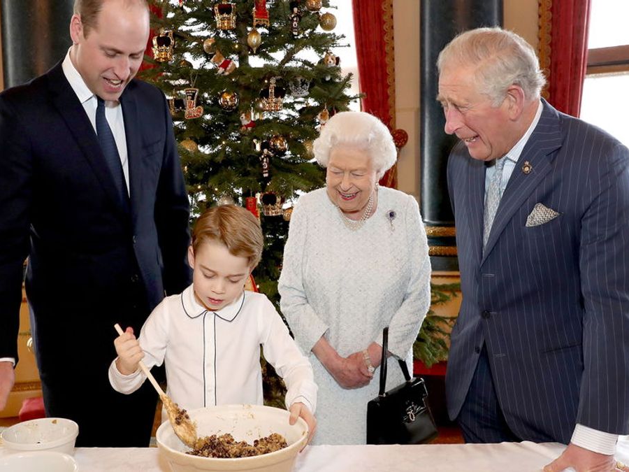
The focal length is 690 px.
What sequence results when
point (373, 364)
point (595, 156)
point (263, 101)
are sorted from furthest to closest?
1. point (263, 101)
2. point (373, 364)
3. point (595, 156)

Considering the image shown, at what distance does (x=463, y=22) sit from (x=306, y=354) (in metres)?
3.57

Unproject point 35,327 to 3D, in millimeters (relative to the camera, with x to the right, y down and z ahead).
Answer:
(-784, 258, 1926)

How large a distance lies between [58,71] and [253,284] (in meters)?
0.97

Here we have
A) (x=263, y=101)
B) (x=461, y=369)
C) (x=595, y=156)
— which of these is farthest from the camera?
(x=263, y=101)

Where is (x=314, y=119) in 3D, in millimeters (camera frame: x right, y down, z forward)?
(1, -616, 3671)

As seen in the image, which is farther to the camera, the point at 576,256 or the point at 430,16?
the point at 430,16

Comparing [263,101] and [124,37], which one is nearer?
[124,37]

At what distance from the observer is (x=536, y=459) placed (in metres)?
1.57

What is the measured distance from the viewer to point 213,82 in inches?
138

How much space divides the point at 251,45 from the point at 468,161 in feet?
5.99

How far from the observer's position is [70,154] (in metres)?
1.82

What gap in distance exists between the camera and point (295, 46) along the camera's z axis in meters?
3.51

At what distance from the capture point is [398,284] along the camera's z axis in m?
2.34

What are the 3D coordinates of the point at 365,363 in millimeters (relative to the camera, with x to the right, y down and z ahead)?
(168, 420, 2277)

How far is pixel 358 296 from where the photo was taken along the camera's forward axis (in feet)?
7.61

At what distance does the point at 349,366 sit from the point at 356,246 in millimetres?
397

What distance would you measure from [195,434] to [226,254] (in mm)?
476

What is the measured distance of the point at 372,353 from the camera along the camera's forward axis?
228cm

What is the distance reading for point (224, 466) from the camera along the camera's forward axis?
1.11 m

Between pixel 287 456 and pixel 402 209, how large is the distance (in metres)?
1.33

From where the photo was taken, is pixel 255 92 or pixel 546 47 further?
pixel 546 47

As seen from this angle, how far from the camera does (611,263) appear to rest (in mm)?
1514
